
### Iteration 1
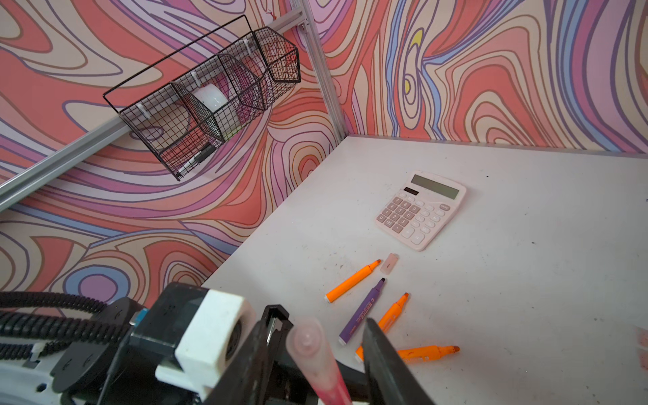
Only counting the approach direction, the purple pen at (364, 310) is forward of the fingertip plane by 0.193 m.
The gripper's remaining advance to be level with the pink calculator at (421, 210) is 0.327 m.
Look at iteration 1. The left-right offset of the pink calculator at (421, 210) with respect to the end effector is 0.222 m to the right.
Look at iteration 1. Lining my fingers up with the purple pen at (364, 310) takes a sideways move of 0.091 m to the right.

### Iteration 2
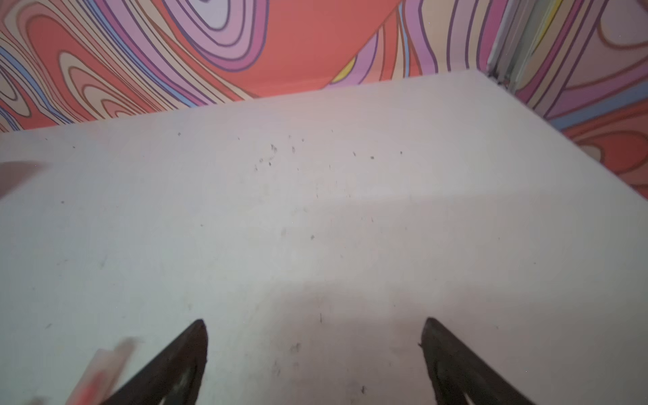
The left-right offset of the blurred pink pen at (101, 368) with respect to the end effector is 0.131 m to the left.
